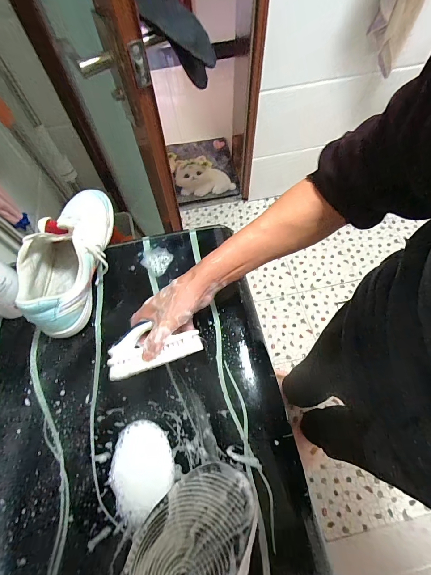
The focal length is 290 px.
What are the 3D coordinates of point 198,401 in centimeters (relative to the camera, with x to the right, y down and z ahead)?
(-2.8, 18.3, 45.8)

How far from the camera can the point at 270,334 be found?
4.174 feet

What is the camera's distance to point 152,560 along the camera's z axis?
0.929ft

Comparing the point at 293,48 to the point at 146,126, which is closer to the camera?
the point at 146,126

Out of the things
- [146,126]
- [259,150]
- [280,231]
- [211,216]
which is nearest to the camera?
[280,231]

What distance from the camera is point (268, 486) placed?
0.379 m

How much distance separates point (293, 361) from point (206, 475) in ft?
3.187

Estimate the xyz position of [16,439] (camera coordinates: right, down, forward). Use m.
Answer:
(-0.293, 0.223, 0.421)

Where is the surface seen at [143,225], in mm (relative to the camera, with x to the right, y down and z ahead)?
(-339, -290, 1339)

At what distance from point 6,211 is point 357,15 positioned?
1164 millimetres

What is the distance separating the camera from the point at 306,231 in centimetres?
37.3

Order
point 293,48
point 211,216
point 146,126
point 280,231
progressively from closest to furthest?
point 280,231
point 146,126
point 293,48
point 211,216

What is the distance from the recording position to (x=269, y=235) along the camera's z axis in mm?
375

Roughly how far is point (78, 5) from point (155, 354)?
91.1 cm

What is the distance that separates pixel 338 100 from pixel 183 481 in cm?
141.9

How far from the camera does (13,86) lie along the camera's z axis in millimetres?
742

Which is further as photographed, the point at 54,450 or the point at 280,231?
the point at 54,450

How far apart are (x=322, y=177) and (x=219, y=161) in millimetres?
1391

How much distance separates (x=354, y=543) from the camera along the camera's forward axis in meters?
0.901

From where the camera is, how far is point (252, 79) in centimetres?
107.6

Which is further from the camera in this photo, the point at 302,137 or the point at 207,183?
the point at 207,183

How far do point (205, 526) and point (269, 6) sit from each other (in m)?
1.176

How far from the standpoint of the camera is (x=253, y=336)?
0.476 metres
